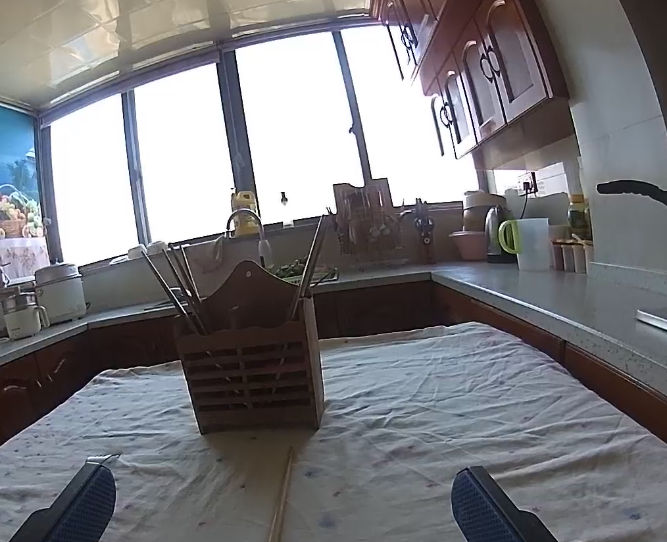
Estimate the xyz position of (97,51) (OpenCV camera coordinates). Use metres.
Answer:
(-1.276, -1.365, 1.822)

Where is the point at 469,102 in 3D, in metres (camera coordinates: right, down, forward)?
(0.536, -0.670, 1.430)

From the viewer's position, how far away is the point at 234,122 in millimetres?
2178

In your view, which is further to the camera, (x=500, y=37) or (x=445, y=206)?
(x=445, y=206)

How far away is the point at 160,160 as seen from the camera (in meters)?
2.218

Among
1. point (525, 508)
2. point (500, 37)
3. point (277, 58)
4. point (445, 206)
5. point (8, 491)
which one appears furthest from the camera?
point (277, 58)

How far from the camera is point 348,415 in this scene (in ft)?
1.397

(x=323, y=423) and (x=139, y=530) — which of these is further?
(x=323, y=423)

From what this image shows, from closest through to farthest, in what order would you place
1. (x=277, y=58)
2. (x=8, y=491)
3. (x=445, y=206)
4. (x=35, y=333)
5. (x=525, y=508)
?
1. (x=525, y=508)
2. (x=8, y=491)
3. (x=35, y=333)
4. (x=445, y=206)
5. (x=277, y=58)

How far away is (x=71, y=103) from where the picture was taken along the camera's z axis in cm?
213.4

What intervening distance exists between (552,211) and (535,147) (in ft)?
0.874

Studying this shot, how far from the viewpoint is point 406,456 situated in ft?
1.061

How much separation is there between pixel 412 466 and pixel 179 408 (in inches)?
13.37

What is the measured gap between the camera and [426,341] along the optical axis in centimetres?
68.5

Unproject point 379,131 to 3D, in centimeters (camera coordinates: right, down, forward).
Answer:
(27.1, -78.9, 217.7)

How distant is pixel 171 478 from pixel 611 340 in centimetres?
50.3

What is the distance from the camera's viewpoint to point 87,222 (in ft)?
7.300

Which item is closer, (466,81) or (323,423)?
(323,423)

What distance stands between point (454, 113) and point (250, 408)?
1.647 meters

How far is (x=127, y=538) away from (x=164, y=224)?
7.328ft

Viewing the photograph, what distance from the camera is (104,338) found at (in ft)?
4.888

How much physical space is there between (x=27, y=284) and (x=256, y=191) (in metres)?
1.368

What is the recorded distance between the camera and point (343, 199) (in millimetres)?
1901
